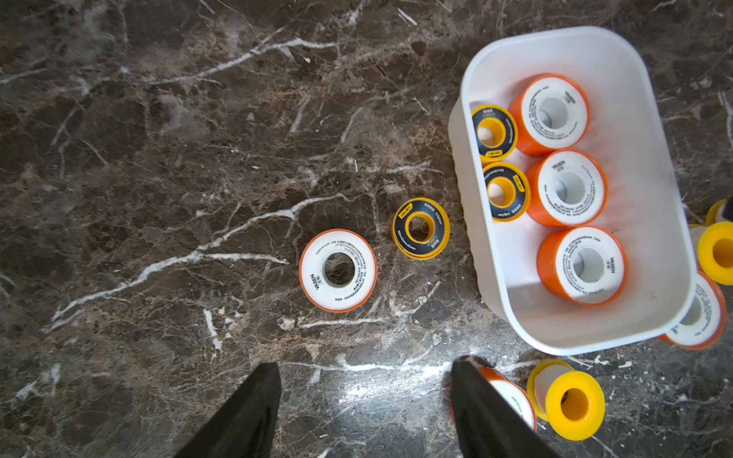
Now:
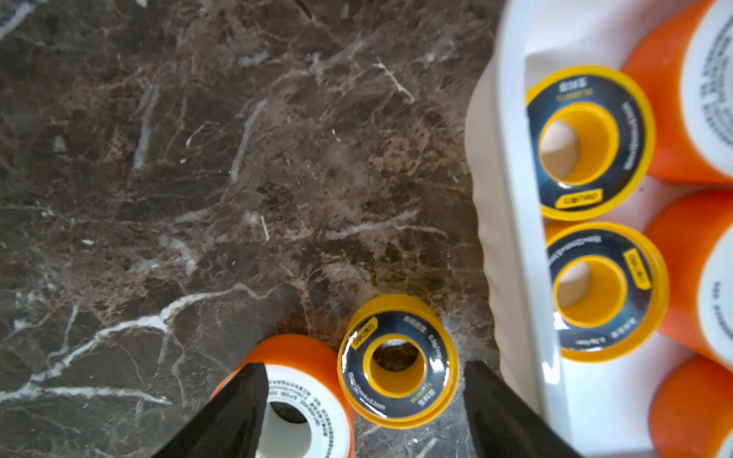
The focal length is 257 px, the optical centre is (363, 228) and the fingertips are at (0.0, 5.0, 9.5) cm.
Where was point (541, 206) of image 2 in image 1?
[479, 154]
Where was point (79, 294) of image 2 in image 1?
[243, 196]
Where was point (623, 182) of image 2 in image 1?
[508, 147]
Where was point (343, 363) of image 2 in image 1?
[395, 226]
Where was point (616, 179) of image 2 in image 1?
[506, 146]
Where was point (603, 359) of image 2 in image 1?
[509, 221]
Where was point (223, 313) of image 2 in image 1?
[328, 209]
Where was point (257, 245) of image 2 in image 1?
[351, 173]
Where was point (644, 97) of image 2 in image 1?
[513, 118]
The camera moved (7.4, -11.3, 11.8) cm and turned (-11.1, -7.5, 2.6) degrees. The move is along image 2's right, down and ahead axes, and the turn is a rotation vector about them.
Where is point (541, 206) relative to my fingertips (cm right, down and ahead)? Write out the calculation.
Same point in image 1: (479, 154)
Lens distortion: small
Without the rotation = (479, 154) rotated by (11.1, 7.5, -2.6) degrees = (529, 81)
Shift in y = 81 - 206 = -125 px
Pixels from centre = 81 - 228 = -147 px
Depth = (focal length * move down - pixels from centre * move ahead) / shift = (257 * (-11.3) - (-147) * 11.8) / (-125) = (-2904.1 - (-1734.6)) / (-125) = -1169.5 / (-125) = 9.4 cm
Right of the camera = (x - centre x) * depth / focal length = (541 - 363) * 9.4 / 257 = 6.5 cm
Down from the camera = (y - centre y) * depth / focal length = (206 - 228) * 9.4 / 257 = -0.8 cm
Offset = (right, down, depth) - fingertips = (6.5, -0.8, 9.4) - (0.0, 5.0, 9.5) = (6.5, -5.8, -0.1) cm
Between the fingers? no
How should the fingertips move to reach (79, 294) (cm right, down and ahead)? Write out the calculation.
Same point in image 1: (243, 196)
Lens distortion: small
Without the rotation = (243, 196) rotated by (11.1, 7.5, -2.6) degrees = (276, 151)
Shift in x = 276 - 79 = 197 px
Pixels from centre = 276 - 363 = -87 px
Depth = (focal length * move right - pixels from centre * move ahead) / shift = (257 * 7.4 - (-87) * 11.8) / 197 = (1901.8 - (-1026.6)) / 197 = 2928.4 / 197 = 14.9 cm
Right of the camera ~ -16.5 cm
Down from the camera ~ 3.6 cm
Offset = (right, down, depth) - fingertips = (-16.5, 3.6, 14.9) - (0.0, 5.0, 9.5) = (-16.5, -1.4, 5.4) cm
Between the fingers? no
